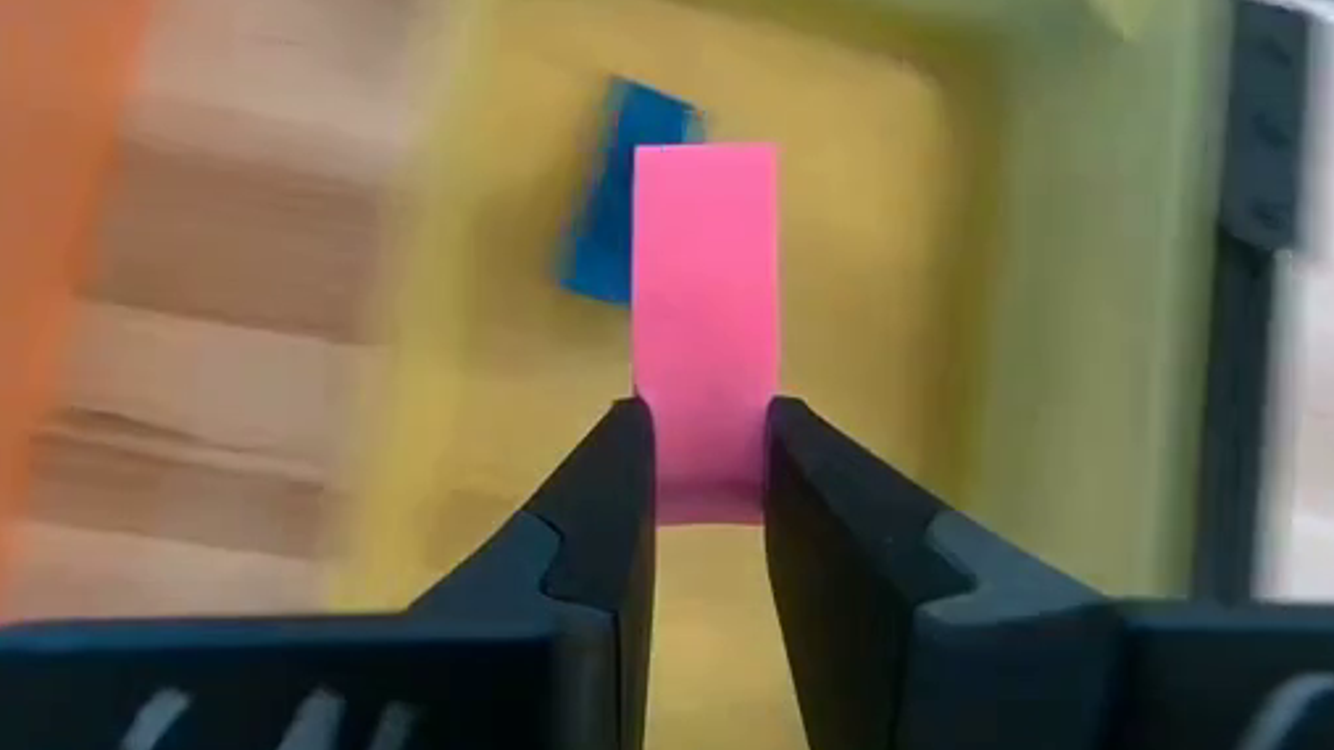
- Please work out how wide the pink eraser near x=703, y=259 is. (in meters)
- 0.017 m.
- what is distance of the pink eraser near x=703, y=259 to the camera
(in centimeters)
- 10.0 cm.
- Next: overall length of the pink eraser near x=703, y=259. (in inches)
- 1.7 in.
